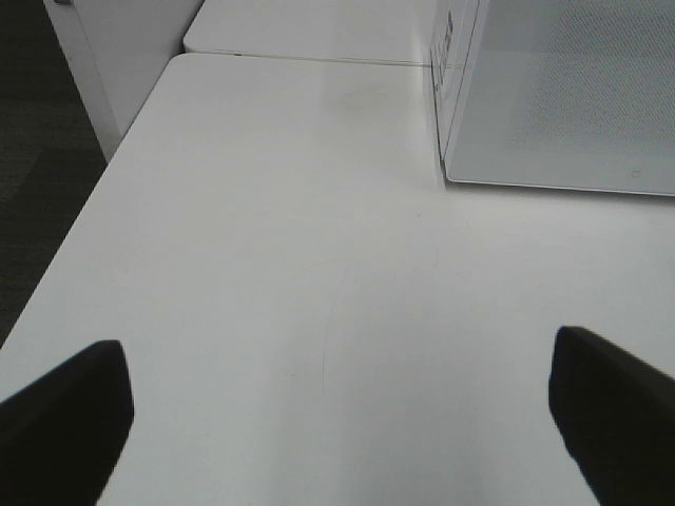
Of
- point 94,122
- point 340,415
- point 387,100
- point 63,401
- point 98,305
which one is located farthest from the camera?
point 387,100

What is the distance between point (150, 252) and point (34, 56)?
2196 millimetres

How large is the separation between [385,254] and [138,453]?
250 mm

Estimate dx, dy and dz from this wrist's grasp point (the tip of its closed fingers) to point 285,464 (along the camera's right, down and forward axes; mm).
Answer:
(-33, 124, 226)

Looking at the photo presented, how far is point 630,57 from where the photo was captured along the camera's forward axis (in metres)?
0.413

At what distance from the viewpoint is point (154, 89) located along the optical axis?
0.648 meters

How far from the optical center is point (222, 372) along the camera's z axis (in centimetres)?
39.1

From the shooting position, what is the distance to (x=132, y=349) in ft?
1.320

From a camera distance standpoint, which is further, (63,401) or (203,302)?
(203,302)

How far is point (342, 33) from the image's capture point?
0.753 metres

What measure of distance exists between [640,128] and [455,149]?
0.158 metres

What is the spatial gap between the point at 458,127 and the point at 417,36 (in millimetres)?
330

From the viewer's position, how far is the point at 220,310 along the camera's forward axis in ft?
1.405

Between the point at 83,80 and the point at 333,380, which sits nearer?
the point at 333,380

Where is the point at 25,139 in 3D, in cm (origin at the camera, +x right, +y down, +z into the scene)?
(-108.4, -31.7, 184.1)

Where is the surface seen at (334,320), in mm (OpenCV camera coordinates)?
(0, 74, 424)

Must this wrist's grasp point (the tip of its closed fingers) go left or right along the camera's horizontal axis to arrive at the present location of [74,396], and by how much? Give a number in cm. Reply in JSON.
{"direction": "left", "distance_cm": 4.8}

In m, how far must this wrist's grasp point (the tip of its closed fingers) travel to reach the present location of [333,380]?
0.279

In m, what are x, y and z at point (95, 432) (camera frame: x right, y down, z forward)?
(-0.047, 0.040, 0.104)

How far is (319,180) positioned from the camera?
1.772 ft

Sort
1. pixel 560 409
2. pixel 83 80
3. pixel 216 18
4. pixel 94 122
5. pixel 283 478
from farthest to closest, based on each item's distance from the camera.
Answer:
pixel 216 18 → pixel 94 122 → pixel 83 80 → pixel 283 478 → pixel 560 409

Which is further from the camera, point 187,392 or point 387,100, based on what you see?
point 387,100

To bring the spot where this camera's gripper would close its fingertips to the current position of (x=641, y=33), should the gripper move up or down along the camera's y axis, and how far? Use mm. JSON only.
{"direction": "up", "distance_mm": 181}

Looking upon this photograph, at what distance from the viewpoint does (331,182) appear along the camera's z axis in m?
0.538

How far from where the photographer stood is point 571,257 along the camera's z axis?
476 mm

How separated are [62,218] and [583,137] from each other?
5.017ft

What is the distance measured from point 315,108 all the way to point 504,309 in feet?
1.084
